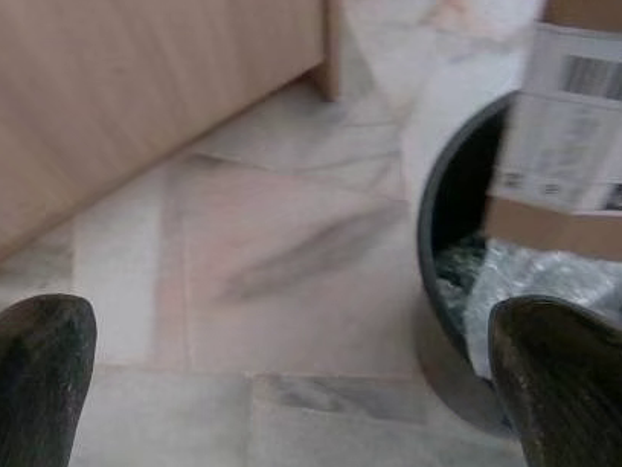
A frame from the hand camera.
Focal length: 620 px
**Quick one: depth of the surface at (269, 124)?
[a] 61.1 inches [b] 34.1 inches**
b

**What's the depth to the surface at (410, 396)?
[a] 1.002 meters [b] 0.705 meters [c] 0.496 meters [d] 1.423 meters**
b

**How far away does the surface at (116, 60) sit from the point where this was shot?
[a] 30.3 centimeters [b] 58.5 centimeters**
b

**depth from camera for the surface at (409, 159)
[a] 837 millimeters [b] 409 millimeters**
a

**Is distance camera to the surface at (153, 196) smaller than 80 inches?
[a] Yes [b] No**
a

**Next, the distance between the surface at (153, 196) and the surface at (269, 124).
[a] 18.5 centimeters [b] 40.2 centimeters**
a

